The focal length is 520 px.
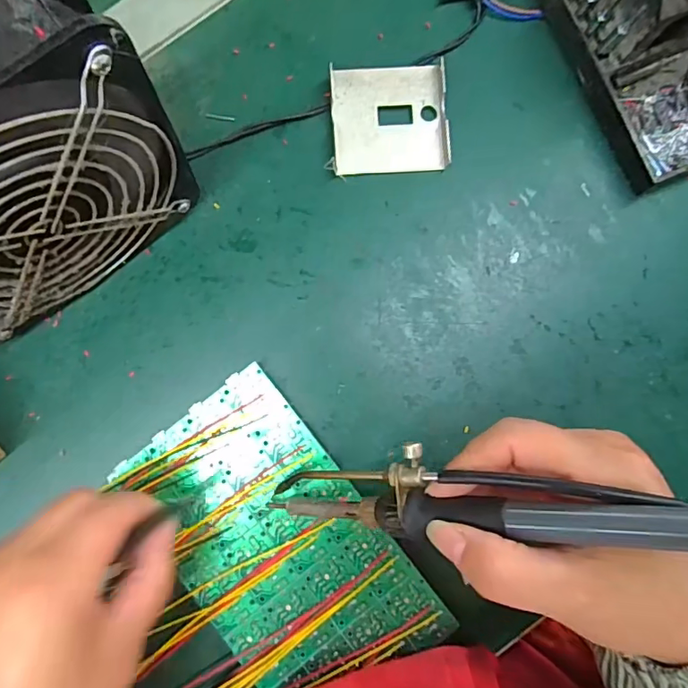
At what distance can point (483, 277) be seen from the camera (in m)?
0.319

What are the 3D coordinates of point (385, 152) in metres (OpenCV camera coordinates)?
(0.023, -0.114, 0.320)

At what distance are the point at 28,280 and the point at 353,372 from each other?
179 millimetres

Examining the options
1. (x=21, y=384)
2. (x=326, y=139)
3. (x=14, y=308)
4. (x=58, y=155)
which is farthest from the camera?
(x=326, y=139)

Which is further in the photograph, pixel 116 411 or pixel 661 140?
pixel 661 140

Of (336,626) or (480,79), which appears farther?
(480,79)

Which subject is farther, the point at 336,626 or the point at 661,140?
the point at 661,140

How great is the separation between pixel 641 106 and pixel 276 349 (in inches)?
10.33

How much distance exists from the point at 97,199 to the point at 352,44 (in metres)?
0.196

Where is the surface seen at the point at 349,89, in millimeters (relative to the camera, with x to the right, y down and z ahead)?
(2, -153, 321)

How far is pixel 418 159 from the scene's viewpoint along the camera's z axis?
323 millimetres

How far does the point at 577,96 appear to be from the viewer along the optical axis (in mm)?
342

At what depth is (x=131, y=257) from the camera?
0.987 feet

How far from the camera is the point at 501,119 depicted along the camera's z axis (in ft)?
1.087

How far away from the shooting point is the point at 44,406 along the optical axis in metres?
0.285

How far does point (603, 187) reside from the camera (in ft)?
1.103

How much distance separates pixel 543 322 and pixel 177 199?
0.221 meters

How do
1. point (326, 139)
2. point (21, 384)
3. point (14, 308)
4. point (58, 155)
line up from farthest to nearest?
point (326, 139) > point (21, 384) > point (14, 308) > point (58, 155)

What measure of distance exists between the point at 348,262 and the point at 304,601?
0.190 metres

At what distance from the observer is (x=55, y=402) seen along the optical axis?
286 mm

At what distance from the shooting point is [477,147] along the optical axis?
0.328 meters

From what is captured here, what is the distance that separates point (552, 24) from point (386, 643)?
376mm

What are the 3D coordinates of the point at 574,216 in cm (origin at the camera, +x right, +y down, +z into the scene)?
(13.6, -7.6, 33.1)
